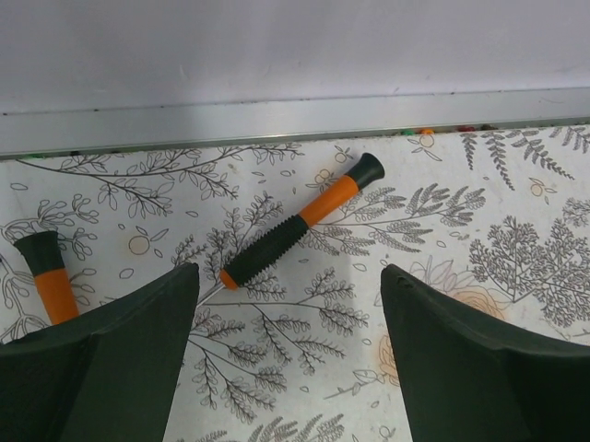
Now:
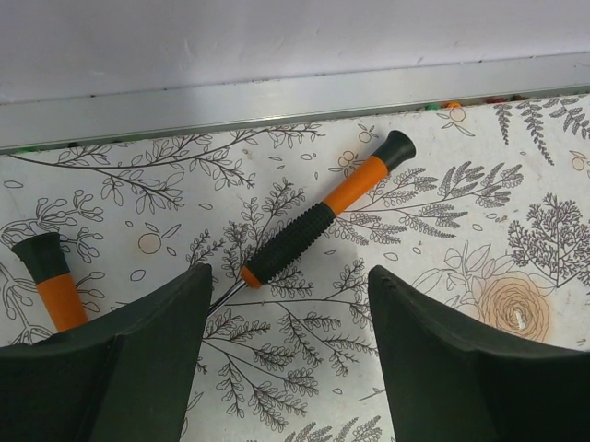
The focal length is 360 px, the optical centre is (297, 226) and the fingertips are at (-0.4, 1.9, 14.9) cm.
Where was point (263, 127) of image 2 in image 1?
[248, 145]
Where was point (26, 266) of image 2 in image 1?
[25, 260]
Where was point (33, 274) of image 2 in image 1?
[32, 268]
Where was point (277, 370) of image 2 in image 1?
[250, 367]
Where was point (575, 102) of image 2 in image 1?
[536, 134]
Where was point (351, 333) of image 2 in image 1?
[319, 336]
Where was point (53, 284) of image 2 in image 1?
[49, 277]
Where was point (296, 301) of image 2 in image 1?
[270, 304]
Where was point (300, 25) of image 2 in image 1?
[285, 56]
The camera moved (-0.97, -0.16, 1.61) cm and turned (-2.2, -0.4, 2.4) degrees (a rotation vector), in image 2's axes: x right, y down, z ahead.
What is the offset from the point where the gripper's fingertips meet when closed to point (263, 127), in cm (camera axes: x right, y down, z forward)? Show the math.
Match in image 1: (248, 145)
Lens distortion: small
Without the rotation = (248, 145) rotated by (2.2, 0.4, -2.4) degrees = (246, 133)
Disparity in x = 246 - 263 = -17 px
Pixels from centre = 246 - 297 = -51 px
Depth = (focal length * move right - pixels from centre * move ahead) / disparity = (360 * (-0.97) - (-51) * 1.61) / (-17) = (-349.2 - (-82.11)) / (-17) = -267.09 / (-17) = 15.7 cm
Right of the camera = (x - centre x) * depth / focal length = (263 - 297) * 15.7 / 360 = -1.5 cm
Down from the camera = (y - centre y) * depth / focal length = (127 - 226) * 15.7 / 360 = -4.3 cm
From the fingertips = (right, down, depth) - fingertips = (-1.5, -4.3, 15.7) - (-0.4, 1.9, 14.9) = (-1.1, -6.2, 0.8) cm
Between the fingers? no
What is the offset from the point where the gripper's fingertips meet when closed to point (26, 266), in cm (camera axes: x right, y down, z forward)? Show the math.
Match in image 1: (25, 260)
Lens distortion: small
Without the rotation = (25, 260) rotated by (2.2, 0.4, -2.4) degrees = (31, 257)
Disparity in y = 257 - 266 = -9 px, too small to triangulate
Depth by eye ~ 13.1 cm
Right of the camera = (x - centre x) * depth / focal length = (26 - 297) * 13.1 / 360 = -9.9 cm
Down from the camera = (y - centre y) * depth / focal length = (266 - 226) * 13.1 / 360 = 1.5 cm
From the fingertips = (right, down, depth) - fingertips = (-9.9, 1.5, 13.1) - (-0.4, 1.9, 14.9) = (-9.5, -0.4, -1.8) cm
Between the fingers? no
